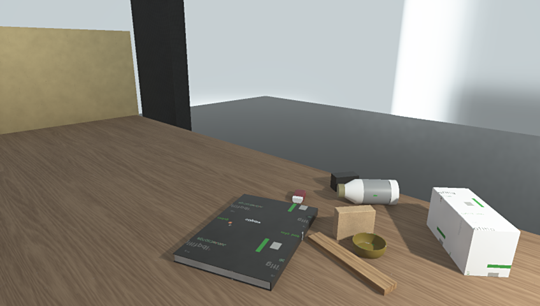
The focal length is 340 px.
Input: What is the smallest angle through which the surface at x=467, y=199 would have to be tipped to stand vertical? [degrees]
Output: About 90°.
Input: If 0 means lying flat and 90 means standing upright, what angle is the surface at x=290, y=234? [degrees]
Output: About 0°.
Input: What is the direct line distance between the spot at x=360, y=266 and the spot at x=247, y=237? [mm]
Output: About 188 mm.
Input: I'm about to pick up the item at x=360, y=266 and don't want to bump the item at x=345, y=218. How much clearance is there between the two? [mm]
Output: About 18 mm.
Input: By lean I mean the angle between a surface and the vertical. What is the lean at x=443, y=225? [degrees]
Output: About 0°.
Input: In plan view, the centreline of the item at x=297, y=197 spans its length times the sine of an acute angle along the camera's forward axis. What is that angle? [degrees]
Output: About 74°.
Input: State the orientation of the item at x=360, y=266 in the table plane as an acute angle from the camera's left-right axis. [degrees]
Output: About 56°.
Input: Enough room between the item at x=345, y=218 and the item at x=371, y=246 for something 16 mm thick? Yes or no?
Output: No.
